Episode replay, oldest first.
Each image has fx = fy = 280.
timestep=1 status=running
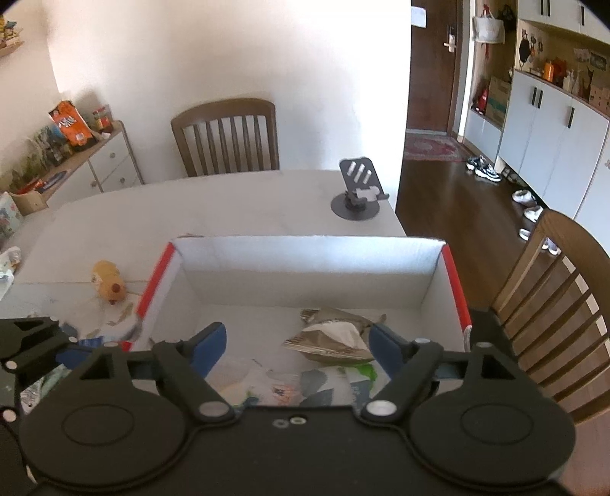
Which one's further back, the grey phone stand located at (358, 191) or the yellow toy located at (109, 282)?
The grey phone stand.
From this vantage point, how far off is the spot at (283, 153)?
1216 mm.
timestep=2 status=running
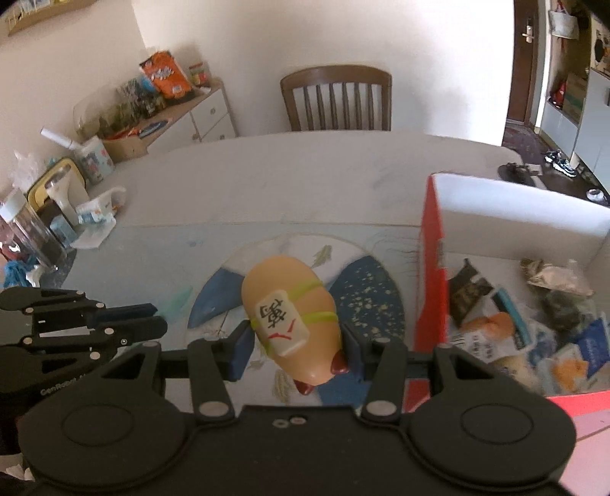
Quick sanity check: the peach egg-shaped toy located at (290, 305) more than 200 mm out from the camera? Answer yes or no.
No.
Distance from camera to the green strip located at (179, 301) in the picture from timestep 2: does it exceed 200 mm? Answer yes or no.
Yes.
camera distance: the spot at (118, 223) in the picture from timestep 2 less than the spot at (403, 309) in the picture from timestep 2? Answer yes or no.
No.
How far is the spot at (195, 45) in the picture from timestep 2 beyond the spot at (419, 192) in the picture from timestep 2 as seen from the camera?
540 mm.
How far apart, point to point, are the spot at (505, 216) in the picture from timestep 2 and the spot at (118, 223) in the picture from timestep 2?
653 mm.
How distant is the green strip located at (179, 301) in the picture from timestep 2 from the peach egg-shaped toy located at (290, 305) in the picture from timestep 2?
264 mm.
